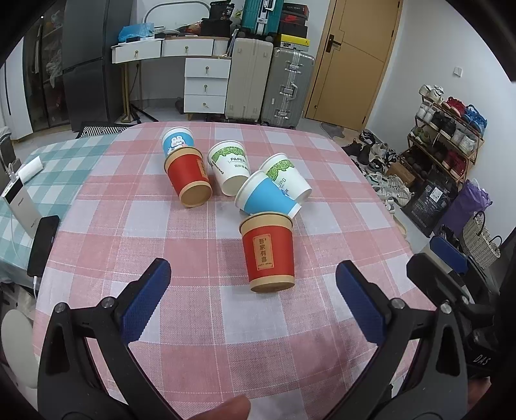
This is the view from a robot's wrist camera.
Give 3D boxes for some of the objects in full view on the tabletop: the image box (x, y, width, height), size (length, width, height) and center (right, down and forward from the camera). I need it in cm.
- red paper cup: [240, 212, 55, 81], [8.2, 6.0, 7.0], [0.8, 5.9, 23.9] cm

